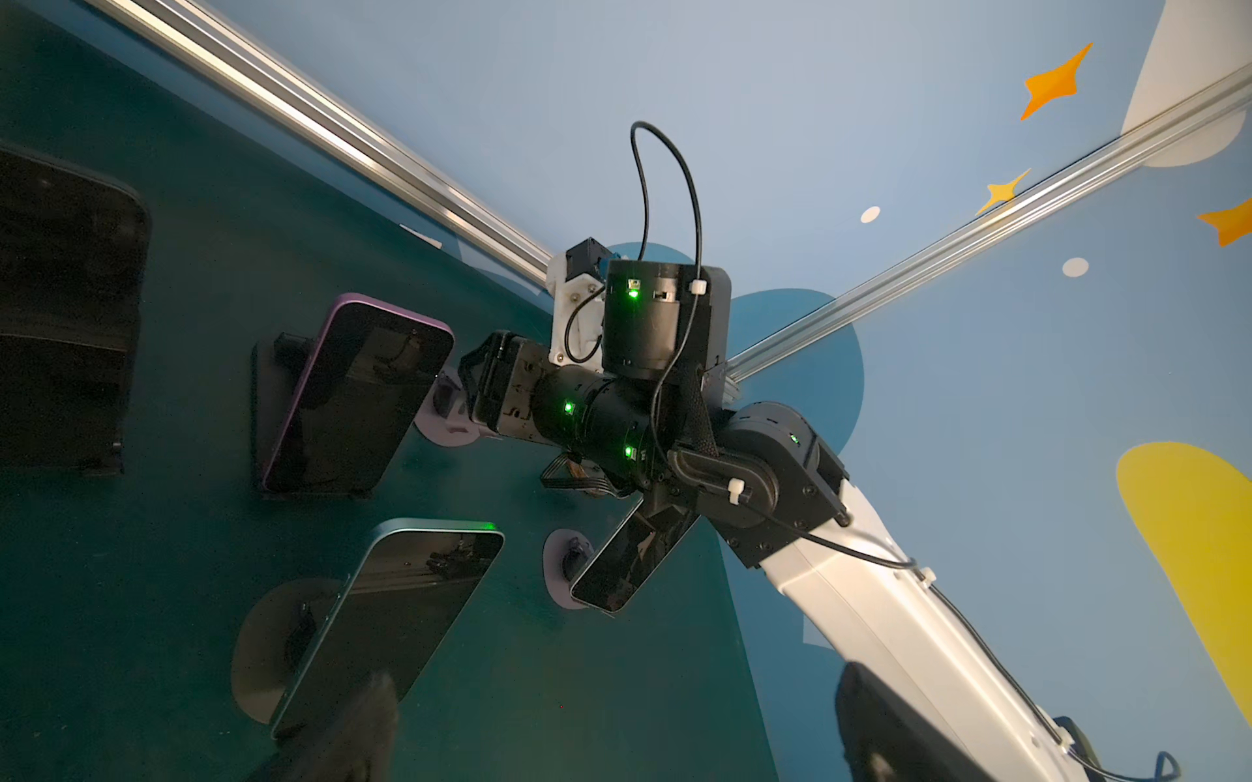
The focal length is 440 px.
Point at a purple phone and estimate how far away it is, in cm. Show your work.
Position in the image: (380, 351)
Edges: (299, 378), (405, 432)
Size in pixels = sqrt((405 - 299)^2 + (432 - 378)^2) = 119 px
True size ≈ 7.0 cm
Distance from the camera = focal length * true size / size in pixels = 440 * 7.0 / 119 = 25.9 cm
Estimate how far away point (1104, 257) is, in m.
0.56
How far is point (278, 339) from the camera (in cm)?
32.1
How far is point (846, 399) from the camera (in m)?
0.72
